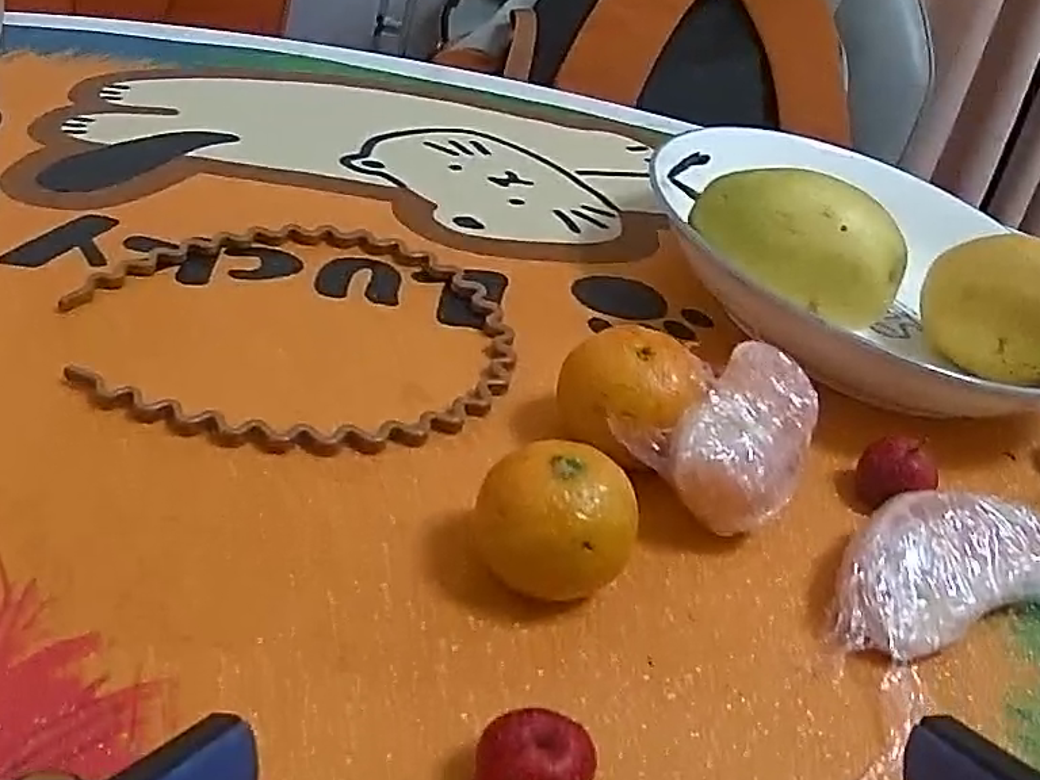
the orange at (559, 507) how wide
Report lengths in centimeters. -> 3.9
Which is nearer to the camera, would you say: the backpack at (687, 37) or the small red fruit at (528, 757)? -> small red fruit
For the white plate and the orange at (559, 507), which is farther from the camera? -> white plate
